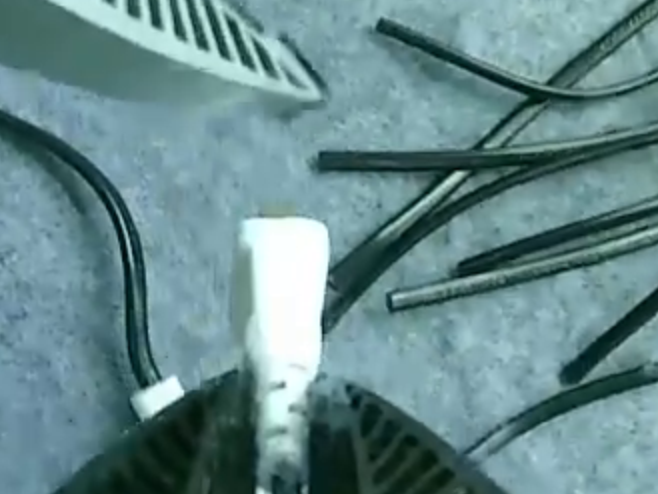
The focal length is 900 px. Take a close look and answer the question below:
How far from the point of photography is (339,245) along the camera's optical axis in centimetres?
22.8

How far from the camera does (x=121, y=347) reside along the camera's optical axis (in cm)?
22.0

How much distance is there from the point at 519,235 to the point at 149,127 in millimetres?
98

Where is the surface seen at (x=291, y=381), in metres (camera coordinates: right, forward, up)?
(-0.005, 0.126, -0.019)

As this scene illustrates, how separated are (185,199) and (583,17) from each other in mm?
115

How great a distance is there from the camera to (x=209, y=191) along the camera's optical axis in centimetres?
22.4

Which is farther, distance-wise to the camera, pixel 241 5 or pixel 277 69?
pixel 241 5

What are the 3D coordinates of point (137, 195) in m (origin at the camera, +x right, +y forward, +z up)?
(-0.047, 0.223, 0.013)

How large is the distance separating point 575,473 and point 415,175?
0.086 metres

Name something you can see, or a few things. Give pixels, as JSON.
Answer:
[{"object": "white plug", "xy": [283, 287]}]

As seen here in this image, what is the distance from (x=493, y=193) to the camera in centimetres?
22.5

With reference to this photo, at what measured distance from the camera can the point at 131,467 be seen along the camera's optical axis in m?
0.107

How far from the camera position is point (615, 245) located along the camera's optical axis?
9.05 inches

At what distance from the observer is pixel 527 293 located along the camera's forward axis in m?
0.232

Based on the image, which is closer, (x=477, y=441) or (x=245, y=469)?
(x=245, y=469)

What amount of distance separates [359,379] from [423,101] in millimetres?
73

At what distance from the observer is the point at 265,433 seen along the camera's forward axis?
4.87 inches

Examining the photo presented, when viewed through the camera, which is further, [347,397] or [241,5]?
[241,5]
